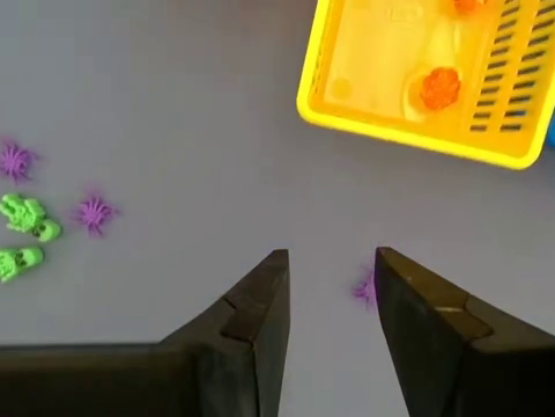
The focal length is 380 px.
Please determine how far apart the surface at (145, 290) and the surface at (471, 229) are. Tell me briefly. As the crow flies, the surface at (145, 290) to the surface at (471, 229) is 20.5 cm.
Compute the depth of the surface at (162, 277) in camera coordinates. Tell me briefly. The surface at (162, 277) is at a depth of 23.3 cm.
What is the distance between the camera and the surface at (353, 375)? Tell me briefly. The surface at (353, 375) is at a depth of 24.0 cm.
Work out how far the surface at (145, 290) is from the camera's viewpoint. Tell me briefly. The range from the camera to the surface at (145, 290) is 23.4 cm.
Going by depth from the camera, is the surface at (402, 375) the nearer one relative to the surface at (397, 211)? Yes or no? yes
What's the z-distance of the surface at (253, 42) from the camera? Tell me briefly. The distance from the camera to the surface at (253, 42) is 21.3 cm.
